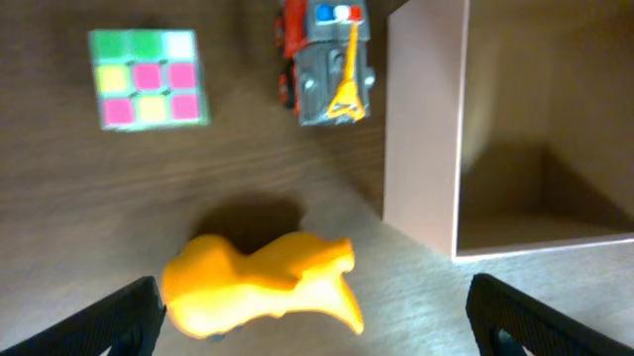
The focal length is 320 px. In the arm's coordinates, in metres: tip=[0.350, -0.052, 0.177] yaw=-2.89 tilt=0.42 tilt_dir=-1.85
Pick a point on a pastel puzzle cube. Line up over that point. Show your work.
Pastel puzzle cube: at (146, 64)
Spot straight below the gripper: (269, 196)
Error right in the image ≈ -0.079 m
Error up in the image ≈ 0.091 m
Image right, in the arm's axes = (cos(yaw), sin(yaw)) = (cos(-2.89), sin(-2.89)) = (-0.969, -0.249)
Image up, in the arm's axes = (-sin(yaw), cos(yaw)) = (0.249, -0.969)
Move = error right × image right + error up × image up = -0.079 × (-0.969, -0.249) + 0.091 × (0.249, -0.969) = (0.099, -0.069) m
Target = tip + move = (0.350, -0.052) + (0.099, -0.069) = (0.449, -0.121) m
Length of the move = √(0.099² + (-0.069)²) = 0.121 m
Lined up to begin with (within 0.02 m)? 0.121 ≥ 0.02, so no
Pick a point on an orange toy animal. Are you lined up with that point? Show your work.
Orange toy animal: at (228, 287)
Spot straight below the gripper: (269, 196)
Error right in the image ≈ -0.032 m
Error up in the image ≈ -0.053 m
Image right, in the arm's axes = (cos(yaw), sin(yaw)) = (cos(-2.89), sin(-2.89)) = (-0.969, -0.249)
Image up, in the arm's axes = (-sin(yaw), cos(yaw)) = (0.249, -0.969)
Move = error right × image right + error up × image up = -0.032 × (-0.969, -0.249) + (-0.053) × (0.249, -0.969) = (0.018, 0.059) m
Target = tip + move = (0.350, -0.052) + (0.018, 0.059) = (0.368, 0.007) m
Length of the move = √(0.018² + 0.059²) = 0.062 m
Lined up (within 0.02 m)? 0.062 ≥ 0.02, so no
